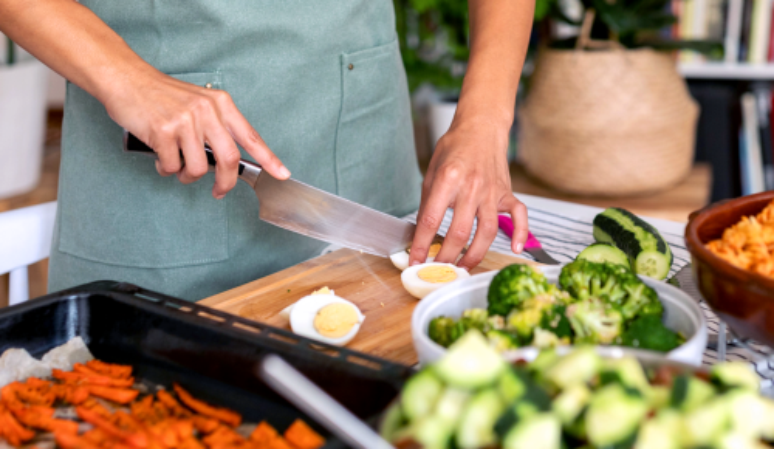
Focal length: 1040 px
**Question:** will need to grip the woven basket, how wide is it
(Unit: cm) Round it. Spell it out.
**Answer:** Twenty-eight centimetres

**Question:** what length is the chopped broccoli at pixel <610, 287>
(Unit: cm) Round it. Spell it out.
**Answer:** Seven centimetres

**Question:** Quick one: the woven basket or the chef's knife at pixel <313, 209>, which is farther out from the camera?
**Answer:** The woven basket

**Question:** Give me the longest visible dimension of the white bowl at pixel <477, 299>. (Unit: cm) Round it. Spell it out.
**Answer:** Twenty centimetres

